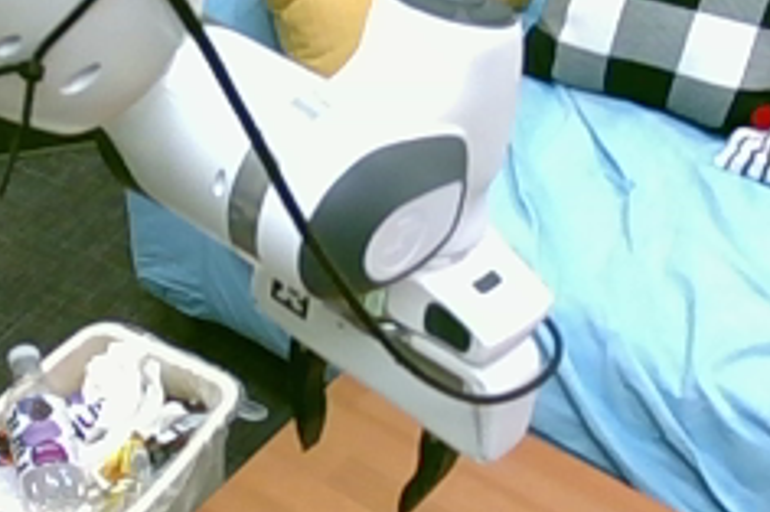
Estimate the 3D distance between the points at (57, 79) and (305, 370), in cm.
46.0
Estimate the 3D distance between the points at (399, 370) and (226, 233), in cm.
17.9
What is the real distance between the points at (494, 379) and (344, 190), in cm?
18.0
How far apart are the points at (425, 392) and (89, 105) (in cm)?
37.8
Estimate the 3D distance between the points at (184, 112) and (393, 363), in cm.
21.8
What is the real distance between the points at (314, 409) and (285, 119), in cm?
28.9
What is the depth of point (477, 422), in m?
0.754
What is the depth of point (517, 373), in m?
0.754
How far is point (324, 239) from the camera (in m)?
0.622
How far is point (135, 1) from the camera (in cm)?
42.3
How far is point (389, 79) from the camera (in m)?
0.639
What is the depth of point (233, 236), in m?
0.658
